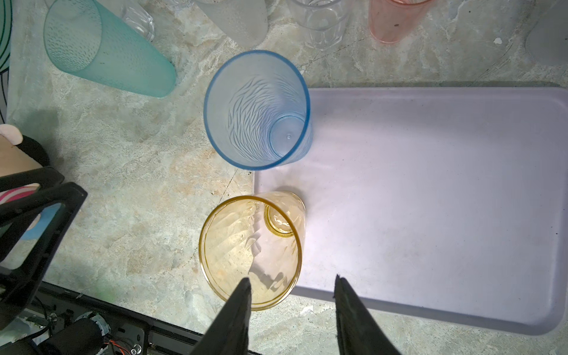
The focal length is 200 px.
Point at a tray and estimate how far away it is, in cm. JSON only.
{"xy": [429, 180], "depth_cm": 25.4}
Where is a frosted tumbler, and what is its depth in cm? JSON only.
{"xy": [95, 48], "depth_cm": 20.4}
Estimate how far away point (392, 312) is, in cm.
26.5
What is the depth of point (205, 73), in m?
0.307
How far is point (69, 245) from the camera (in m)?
0.363
